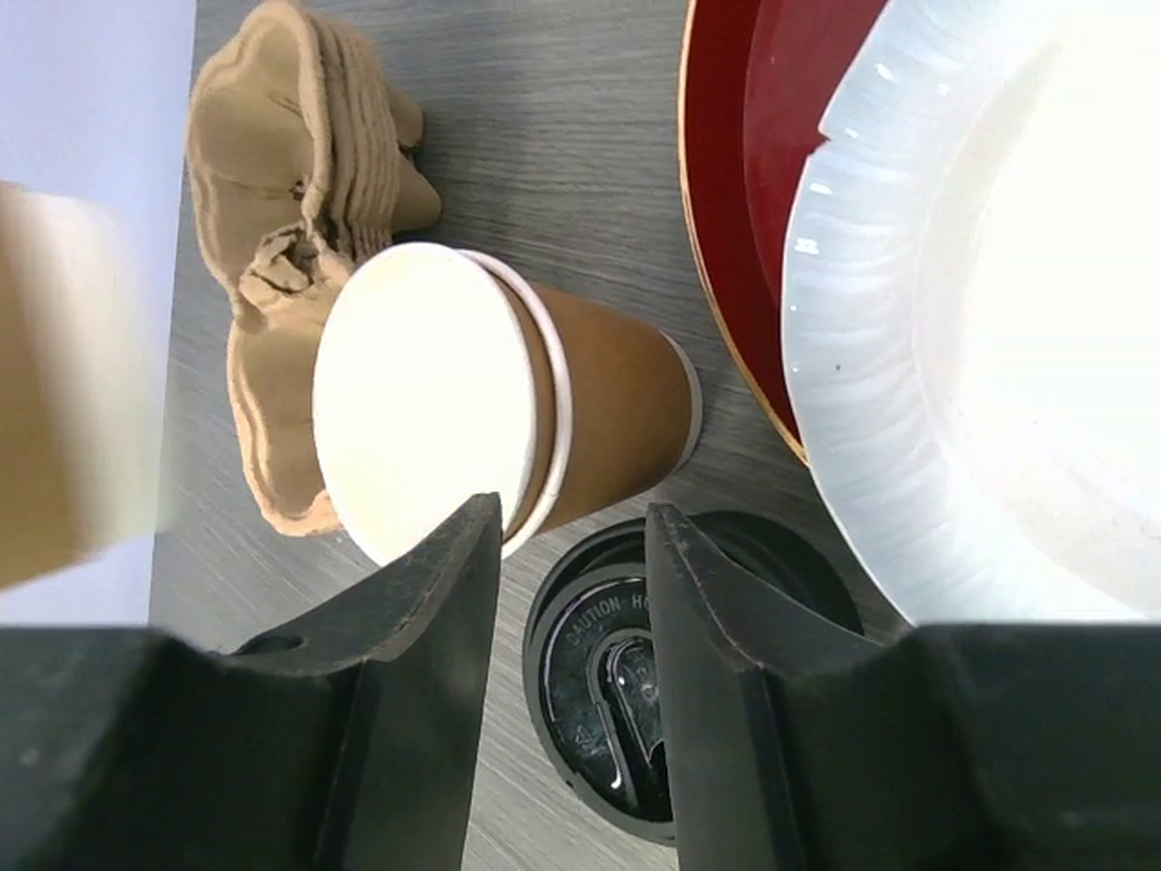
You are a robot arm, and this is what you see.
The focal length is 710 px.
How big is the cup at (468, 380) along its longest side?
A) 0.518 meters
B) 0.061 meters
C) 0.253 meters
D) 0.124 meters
D)
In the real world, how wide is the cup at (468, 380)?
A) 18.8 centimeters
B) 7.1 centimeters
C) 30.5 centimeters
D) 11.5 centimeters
B)
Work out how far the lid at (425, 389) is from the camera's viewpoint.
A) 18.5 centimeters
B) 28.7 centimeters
A)
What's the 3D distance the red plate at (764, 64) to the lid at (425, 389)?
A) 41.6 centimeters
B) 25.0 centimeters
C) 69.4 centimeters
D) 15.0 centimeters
D)
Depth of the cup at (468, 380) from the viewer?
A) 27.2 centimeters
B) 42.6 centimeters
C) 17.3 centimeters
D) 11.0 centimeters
C)
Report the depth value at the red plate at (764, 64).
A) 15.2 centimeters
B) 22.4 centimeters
B)
